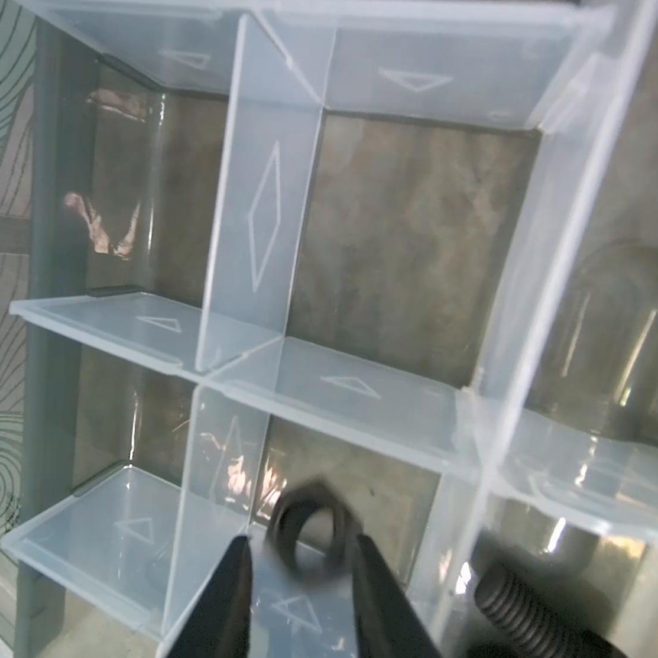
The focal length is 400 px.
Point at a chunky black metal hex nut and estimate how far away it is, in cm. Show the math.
Position in the image: (311, 498)
Opposite edges: (278, 556), (349, 509)
Size in pixels = √((349 − 278)² + (556 − 509)²) = 85 px
Physical size ≈ 3.0 cm
Depth = focal length × physical size / size in pixels = 400 × 3.0 / 85 = 14.1 cm
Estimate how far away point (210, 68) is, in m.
0.113
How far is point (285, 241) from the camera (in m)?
0.123
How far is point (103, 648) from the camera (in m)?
0.175
